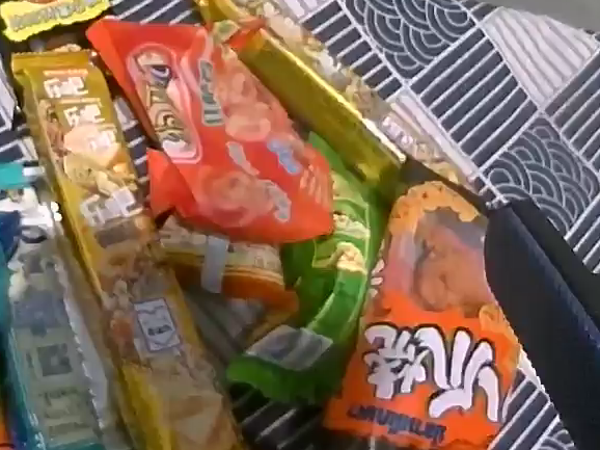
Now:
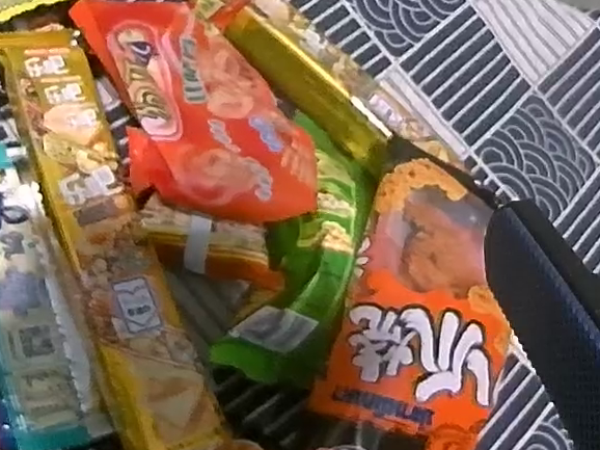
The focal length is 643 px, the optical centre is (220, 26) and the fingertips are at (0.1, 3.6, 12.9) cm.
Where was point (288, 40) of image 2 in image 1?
[302, 62]
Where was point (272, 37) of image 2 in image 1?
[287, 60]
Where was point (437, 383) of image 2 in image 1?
[449, 400]
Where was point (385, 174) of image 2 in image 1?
[399, 196]
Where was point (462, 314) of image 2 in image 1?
[473, 332]
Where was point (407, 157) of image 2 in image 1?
[420, 179]
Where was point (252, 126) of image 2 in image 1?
[270, 149]
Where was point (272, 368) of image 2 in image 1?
[286, 385]
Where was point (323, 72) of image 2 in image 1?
[337, 94]
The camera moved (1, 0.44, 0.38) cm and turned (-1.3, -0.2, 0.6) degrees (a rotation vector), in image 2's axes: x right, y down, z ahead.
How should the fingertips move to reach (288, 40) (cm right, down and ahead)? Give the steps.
Same point in image 1: (302, 62)
Lens distortion: too large to triangulate
Estimated depth: about 34.9 cm
Right of the camera = (x - centre x) * depth / focal length = (288 - 220) * 34.9 / 643 = 3.7 cm
Down from the camera = (y - centre y) * depth / focal length = (40 - 26) * 34.9 / 643 = 0.8 cm
Offset = (right, down, depth) - fingertips = (3.7, 0.8, 34.9) - (0.1, 3.6, 12.9) = (3.6, -2.8, 22.0) cm
Would closing now pinch that exact spot? no
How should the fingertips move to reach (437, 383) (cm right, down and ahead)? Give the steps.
Same point in image 1: (449, 400)
Lens distortion: too large to triangulate
Estimated depth: about 23.2 cm
Right of the camera: about 9.3 cm
Down from the camera: about 15.2 cm
Offset = (right, down, depth) - fingertips = (9.3, 15.2, 23.2) - (0.1, 3.6, 12.9) = (9.2, 11.6, 10.3) cm
Would closing now pinch that exact spot? no
